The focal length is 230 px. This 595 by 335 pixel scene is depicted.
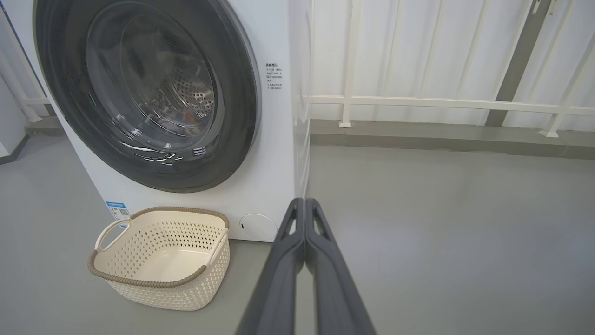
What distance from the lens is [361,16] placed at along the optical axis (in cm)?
104.0

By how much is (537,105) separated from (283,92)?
1.41 metres

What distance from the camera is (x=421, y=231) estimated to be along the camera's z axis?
673 millimetres

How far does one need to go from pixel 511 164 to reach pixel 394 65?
0.71 m

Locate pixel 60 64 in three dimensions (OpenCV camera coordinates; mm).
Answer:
(-463, -199, 415)

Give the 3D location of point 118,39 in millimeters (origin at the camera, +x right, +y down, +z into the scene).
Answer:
(-362, -256, 440)

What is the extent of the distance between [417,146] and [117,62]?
1.26 m

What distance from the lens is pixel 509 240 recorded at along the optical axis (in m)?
0.63

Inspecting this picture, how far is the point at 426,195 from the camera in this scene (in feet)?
2.73

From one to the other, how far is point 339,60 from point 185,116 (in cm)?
85.1

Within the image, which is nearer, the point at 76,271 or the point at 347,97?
the point at 76,271

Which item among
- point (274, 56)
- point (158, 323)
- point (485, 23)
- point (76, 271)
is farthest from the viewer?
point (485, 23)

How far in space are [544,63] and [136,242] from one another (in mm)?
1768

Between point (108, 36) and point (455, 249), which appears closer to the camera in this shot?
point (108, 36)

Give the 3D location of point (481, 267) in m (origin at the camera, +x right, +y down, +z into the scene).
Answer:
(0.465, 0.256, 0.559)

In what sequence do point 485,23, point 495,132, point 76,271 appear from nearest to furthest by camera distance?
point 76,271, point 485,23, point 495,132

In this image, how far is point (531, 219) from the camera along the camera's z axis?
2.291ft

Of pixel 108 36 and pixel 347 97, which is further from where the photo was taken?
pixel 347 97

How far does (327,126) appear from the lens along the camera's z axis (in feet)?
3.98

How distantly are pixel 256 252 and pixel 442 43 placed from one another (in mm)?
1223

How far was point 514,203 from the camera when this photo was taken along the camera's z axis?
2.539 feet

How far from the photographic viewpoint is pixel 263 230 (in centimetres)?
59.6

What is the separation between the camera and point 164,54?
0.44 m
